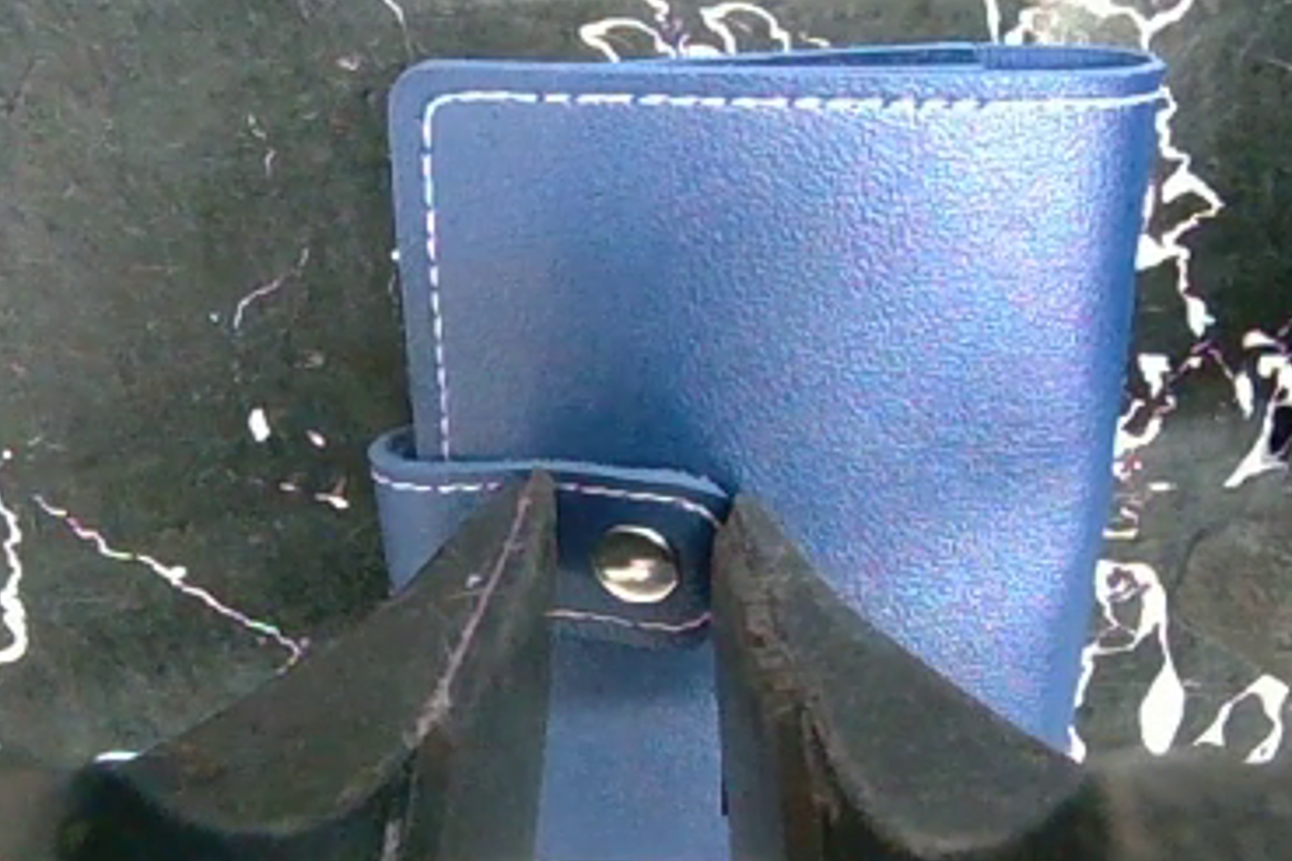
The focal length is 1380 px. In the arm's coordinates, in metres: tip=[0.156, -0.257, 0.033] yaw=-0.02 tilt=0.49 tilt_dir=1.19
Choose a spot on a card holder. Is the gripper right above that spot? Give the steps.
Card holder: pixel (779, 309)
Where the gripper would land: (630, 527)
Offset right in the image ≈ 0.015 m
Offset up in the image ≈ 0.025 m
Image right, in the arm's axes = (cos(yaw), sin(yaw)) = (cos(-0.02), sin(-0.02)) = (1.000, -0.020)
Image up, in the arm's axes = (-sin(yaw), cos(yaw)) = (0.020, 1.000)
Move = offset right × image right + offset up × image up = 0.015 × (1.000, -0.020) + 0.025 × (0.020, 1.000) = (0.015, 0.025) m
New position = tip + move = (0.156, -0.257) + (0.015, 0.025) = (0.171, -0.232) m
Distance to move = √(0.015² + 0.025²) = 0.029 m
Lined up (within 0.02 m)? 0.029 ≥ 0.02, so no
